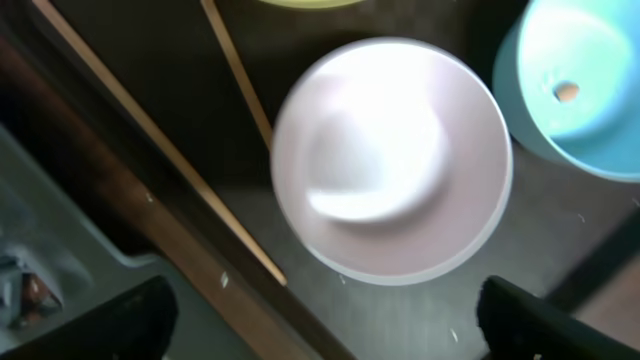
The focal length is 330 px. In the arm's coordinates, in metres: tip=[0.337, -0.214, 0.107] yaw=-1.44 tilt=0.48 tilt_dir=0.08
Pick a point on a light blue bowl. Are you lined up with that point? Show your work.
Light blue bowl: pixel (572, 41)
Where the gripper would land: (317, 253)
Gap right in the image ≈ 0.160 m
Gap up in the image ≈ 0.124 m
Image right, in the arm's axes = (cos(yaw), sin(yaw)) = (cos(-1.44), sin(-1.44)) = (0.130, -0.991)
Image up, in the arm's axes = (-sin(yaw), cos(yaw)) = (0.991, 0.130)
Move = gap right · image right + gap up · image up = 0.160 · (0.130, -0.991) + 0.124 · (0.991, 0.130) = (0.144, -0.142) m
Goal = tip + move = (0.337, -0.214) + (0.144, -0.142) = (0.481, -0.356) m
Length of the move = √(0.144² + (-0.142)²) = 0.202 m
Lined up (within 0.02 m)? 0.202 ≥ 0.02, so no
